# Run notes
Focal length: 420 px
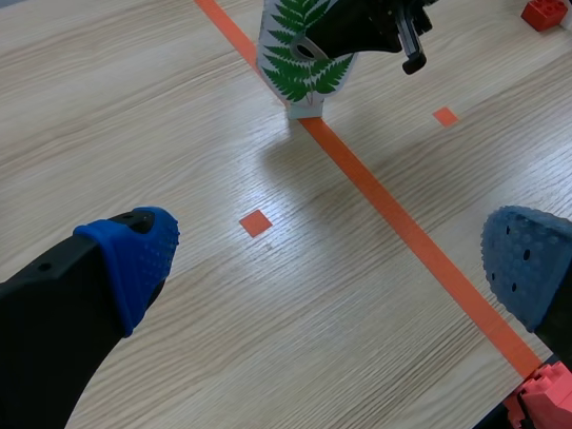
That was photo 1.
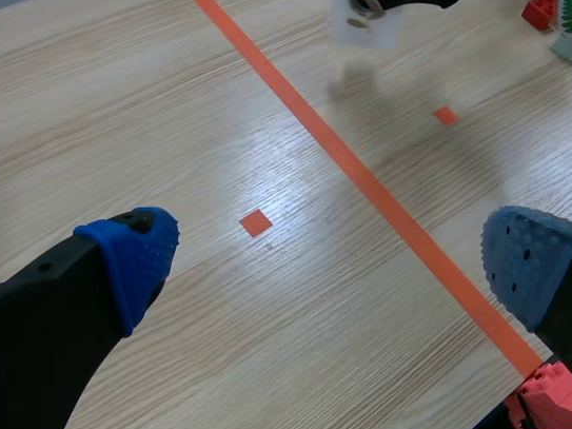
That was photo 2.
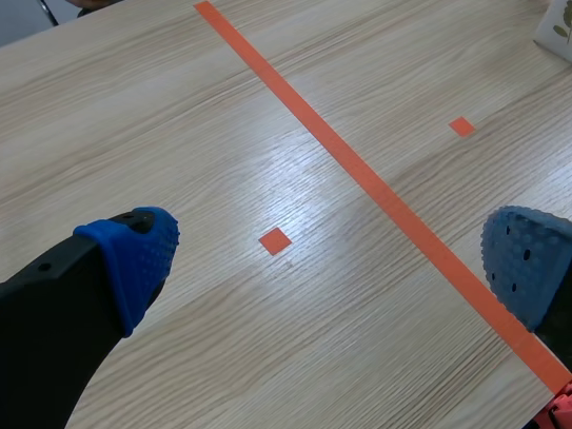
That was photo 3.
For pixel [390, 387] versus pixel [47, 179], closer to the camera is pixel [390, 387].
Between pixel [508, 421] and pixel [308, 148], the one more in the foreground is pixel [508, 421].
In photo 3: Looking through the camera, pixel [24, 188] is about 0.383 m away.
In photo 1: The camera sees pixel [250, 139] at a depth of 0.386 m.
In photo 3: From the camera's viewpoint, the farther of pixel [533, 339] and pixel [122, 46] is pixel [122, 46].
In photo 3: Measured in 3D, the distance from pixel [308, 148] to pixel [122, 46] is 0.262 m.
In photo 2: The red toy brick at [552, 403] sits 0.258 m from the camera.
